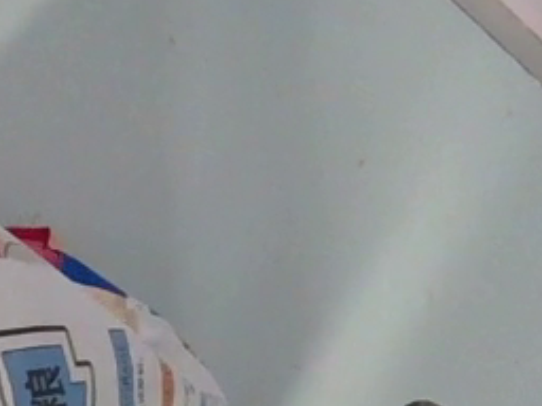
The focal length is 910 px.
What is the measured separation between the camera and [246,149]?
469 mm

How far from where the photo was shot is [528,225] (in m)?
0.539

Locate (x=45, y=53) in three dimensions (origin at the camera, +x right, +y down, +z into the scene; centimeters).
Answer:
(-10.7, -7.0, 42.9)

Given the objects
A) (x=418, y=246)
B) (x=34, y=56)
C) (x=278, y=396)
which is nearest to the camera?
(x=34, y=56)

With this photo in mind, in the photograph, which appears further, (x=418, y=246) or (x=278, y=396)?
(x=418, y=246)

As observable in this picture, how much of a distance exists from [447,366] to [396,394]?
1.36 inches

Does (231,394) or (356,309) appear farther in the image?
(356,309)

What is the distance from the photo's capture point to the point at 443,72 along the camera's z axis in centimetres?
52.5

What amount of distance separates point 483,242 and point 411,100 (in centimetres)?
8.8

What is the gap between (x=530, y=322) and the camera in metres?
0.533

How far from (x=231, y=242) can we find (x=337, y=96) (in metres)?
0.098

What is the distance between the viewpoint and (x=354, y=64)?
1.646ft

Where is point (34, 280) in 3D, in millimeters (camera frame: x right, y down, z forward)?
(-53, 17, 198)

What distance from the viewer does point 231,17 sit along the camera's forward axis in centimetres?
47.4

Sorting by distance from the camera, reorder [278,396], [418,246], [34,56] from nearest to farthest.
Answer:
[34,56], [278,396], [418,246]

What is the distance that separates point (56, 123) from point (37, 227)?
50 mm

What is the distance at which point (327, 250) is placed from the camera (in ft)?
1.582

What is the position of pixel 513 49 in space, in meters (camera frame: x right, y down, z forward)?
(0.133, -0.085, 0.553)

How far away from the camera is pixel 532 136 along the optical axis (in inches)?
21.55

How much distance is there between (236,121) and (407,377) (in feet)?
0.537

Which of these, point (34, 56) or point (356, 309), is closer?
point (34, 56)

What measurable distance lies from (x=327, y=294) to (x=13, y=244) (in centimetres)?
28.9

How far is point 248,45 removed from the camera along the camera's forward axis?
1.561ft
